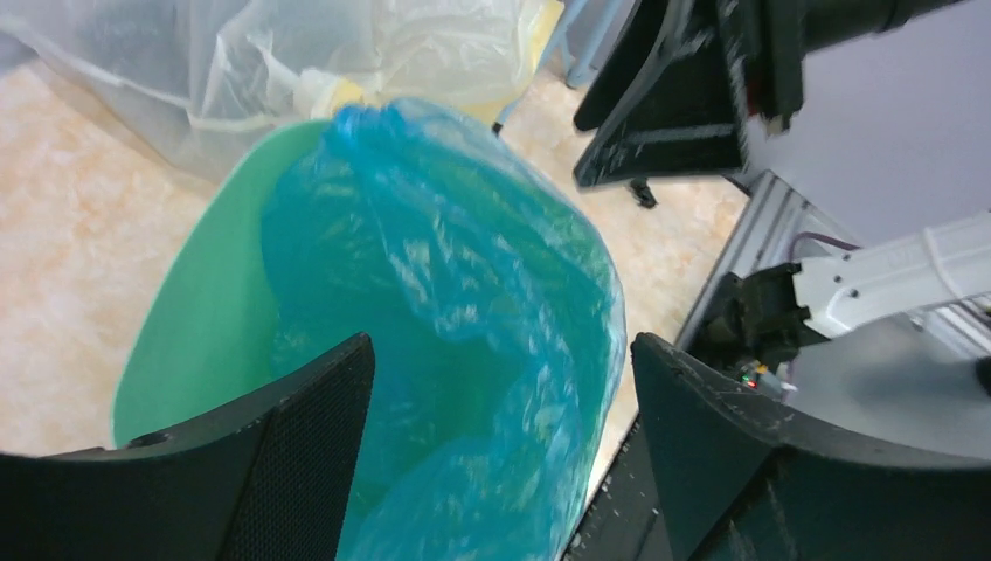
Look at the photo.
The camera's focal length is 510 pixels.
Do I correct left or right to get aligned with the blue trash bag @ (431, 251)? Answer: Left.
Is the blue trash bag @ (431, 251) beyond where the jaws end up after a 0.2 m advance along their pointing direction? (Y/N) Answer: N.
